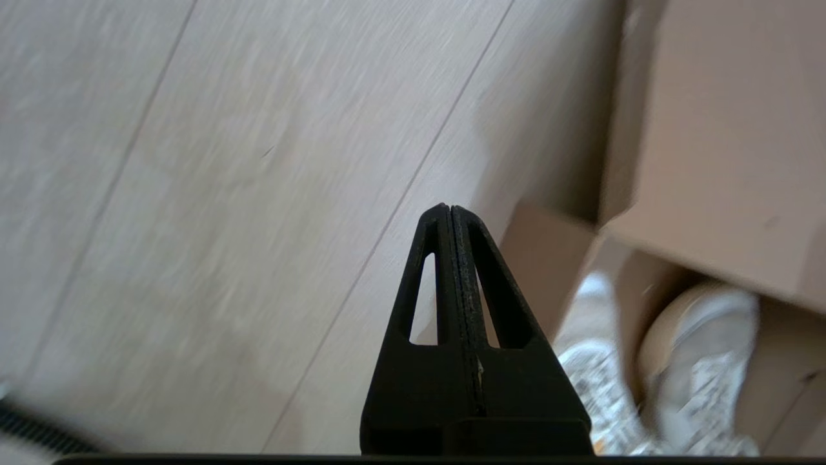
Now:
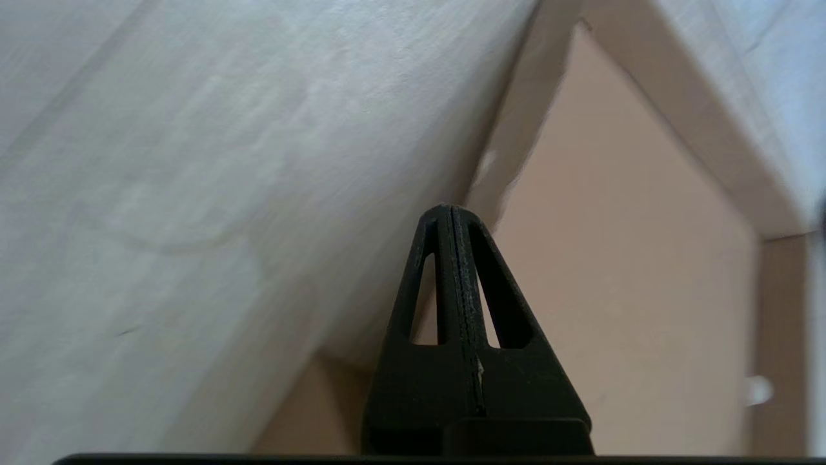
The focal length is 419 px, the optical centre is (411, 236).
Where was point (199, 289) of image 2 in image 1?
[302, 126]
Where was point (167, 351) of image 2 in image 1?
[289, 175]
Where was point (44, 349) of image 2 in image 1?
[215, 177]
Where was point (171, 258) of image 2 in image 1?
[280, 103]
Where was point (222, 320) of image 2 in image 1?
[322, 149]
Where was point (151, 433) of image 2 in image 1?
[289, 238]
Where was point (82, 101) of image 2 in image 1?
out of view
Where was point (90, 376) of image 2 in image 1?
[244, 196]
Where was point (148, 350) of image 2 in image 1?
[277, 175]
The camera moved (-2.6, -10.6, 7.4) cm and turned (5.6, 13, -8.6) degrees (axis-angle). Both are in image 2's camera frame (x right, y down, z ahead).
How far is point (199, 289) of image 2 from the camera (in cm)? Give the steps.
Same point in image 1: (302, 126)
Lens distortion: small
Corrected for the turn = (302, 126) rotated by (-5.6, -13, 8.6) degrees = (213, 138)
Parallax in y = 138 - 289 = -151 px
Pixels from centre = 138 - 236 = -98 px
Depth = (focal length × move down - pixels from centre × move ahead) / parallax = (419 × (-10.6) - (-98) × 7.4) / (-151) = (-4441.4 - (-725.2)) / (-151) = -3716.2 / (-151) = 24.6 cm
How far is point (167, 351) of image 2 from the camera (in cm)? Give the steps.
Same point in image 1: (289, 175)
Lens distortion: small
Corrected for the turn = (289, 175) rotated by (-5.6, -13, 8.6) degrees = (188, 186)
Parallax in y = 186 - 351 = -165 px
Pixels from centre = 186 - 236 = -50 px
Depth = (focal length × move down - pixels from centre × move ahead) / parallax = (419 × (-10.6) - (-50) × 7.4) / (-165) = (-4441.4 - (-370)) / (-165) = -4071.4 / (-165) = 24.7 cm
